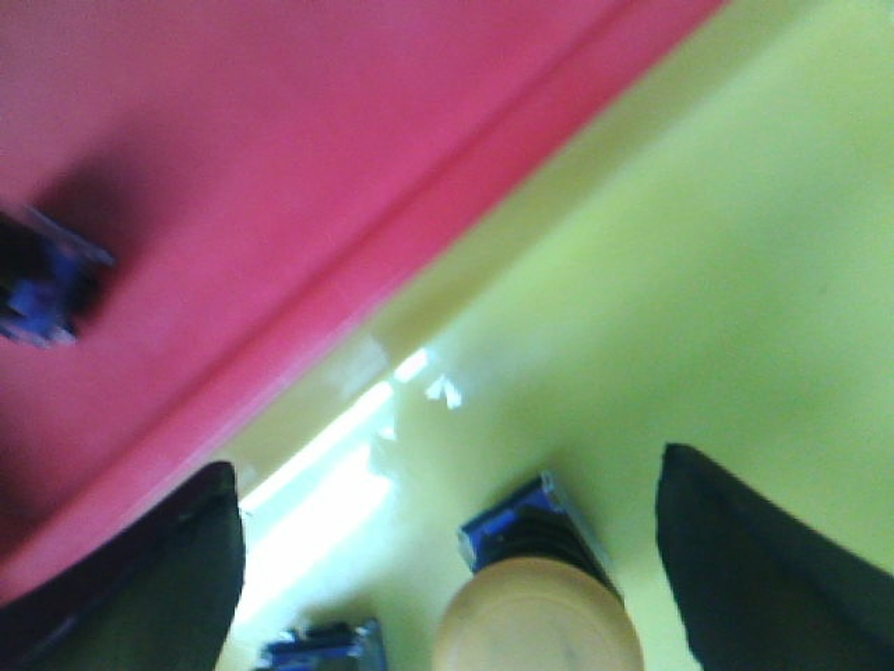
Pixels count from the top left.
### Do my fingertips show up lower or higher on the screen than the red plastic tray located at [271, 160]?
The fingertips are lower in the image.

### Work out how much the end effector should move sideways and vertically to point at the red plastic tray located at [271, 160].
About 5.5 cm to the left and 4.3 cm up.

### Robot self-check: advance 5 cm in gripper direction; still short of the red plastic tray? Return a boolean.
True

